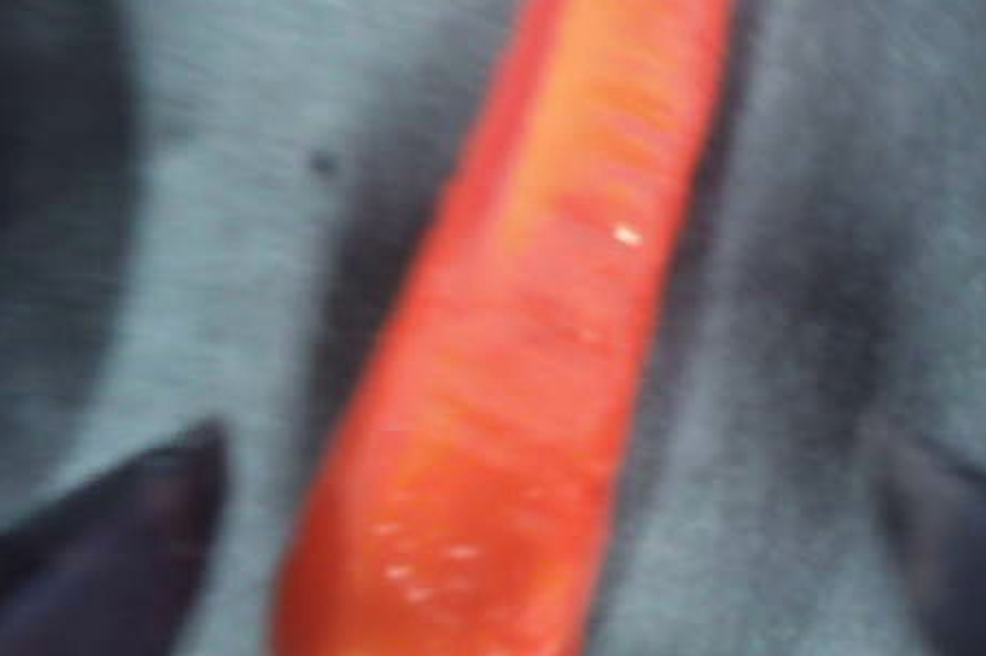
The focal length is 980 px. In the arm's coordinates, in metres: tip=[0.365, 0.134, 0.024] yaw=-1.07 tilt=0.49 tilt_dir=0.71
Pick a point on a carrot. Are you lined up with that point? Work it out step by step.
Carrot: at (538, 320)
Going straight down, the gripper lands at: (554, 443)
Offset right in the picture ≈ 0.000 m
Offset up in the picture ≈ 0.016 m
Picture right, in the arm's axes = (cos(yaw), sin(yaw)) = (cos(-1.07), sin(-1.07)) = (0.480, -0.877)
Picture up, in the arm's axes = (-sin(yaw), cos(yaw)) = (0.877, 0.480)
Move = offset right · picture right + offset up · picture up = 0.000 · (0.480, -0.877) + 0.016 · (0.877, 0.480) = (0.014, 0.008) m
Target = tip + move = (0.365, 0.134) + (0.014, 0.008) = (0.379, 0.142) m
Distance to move = √(0.014² + 0.008²) = 0.016 m
Lined up (within 0.02 m)? 0.016 < 0.02, so yes
